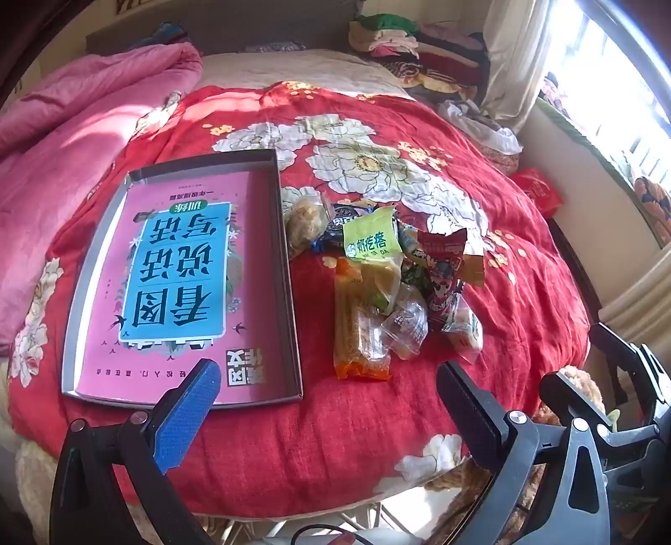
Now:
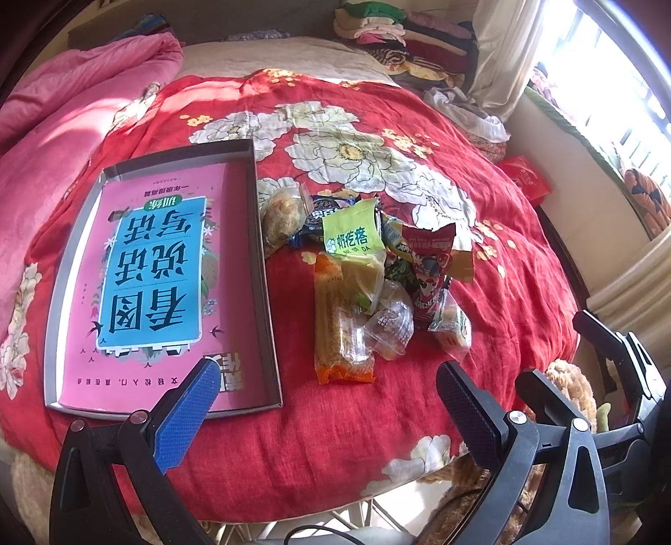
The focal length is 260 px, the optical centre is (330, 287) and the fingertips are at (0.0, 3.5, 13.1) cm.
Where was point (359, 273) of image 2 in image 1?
[378, 275]
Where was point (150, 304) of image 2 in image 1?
[175, 300]
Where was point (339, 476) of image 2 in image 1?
[353, 471]
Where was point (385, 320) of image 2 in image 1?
[401, 319]
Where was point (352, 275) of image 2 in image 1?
[371, 277]
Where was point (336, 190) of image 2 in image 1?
[355, 199]
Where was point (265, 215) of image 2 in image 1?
[289, 220]
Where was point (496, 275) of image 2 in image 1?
[507, 282]
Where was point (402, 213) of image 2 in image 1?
[417, 222]
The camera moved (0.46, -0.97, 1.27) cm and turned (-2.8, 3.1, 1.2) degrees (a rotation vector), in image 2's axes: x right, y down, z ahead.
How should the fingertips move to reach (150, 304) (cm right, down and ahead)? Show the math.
Same point in image 1: (175, 300)
Lens distortion: large, but it mostly cancels out here
Without the rotation = (175, 300) rotated by (2.8, -3.1, -1.2) degrees = (156, 291)
Parallax in y = 291 − 304 = -13 px
Pixels from centre = 291 − 287 = 4 px
Depth = (focal length × move down − pixels from centre × move ahead) / parallax = (260 × (-0.97) − 4 × 1.27) / (-13) = (-252.2 − 5.08) / (-13) = -257.28 / (-13) = 19.8 cm
Right of the camera ≈ -16.6 cm
Down from the camera ≈ 1.5 cm
Offset = (right, down, depth) − fingertips = (-16.6, 1.5, 19.8) − (0.0, 3.5, 13.1) = (-16.6, -2.0, 6.7) cm
Is that point where the fingertips would close? no
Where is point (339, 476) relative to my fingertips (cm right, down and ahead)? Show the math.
Same point in image 1: (353, 471)
Lens distortion: too large to triangulate
Estimated depth ≈ 16.0 cm
Right of the camera ≈ 0.7 cm
Down from the camera ≈ 14.5 cm
Offset = (right, down, depth) − fingertips = (0.7, 14.5, 16.0) − (0.0, 3.5, 13.1) = (0.7, 11.0, 2.9) cm
Is that point where the fingertips would close? no
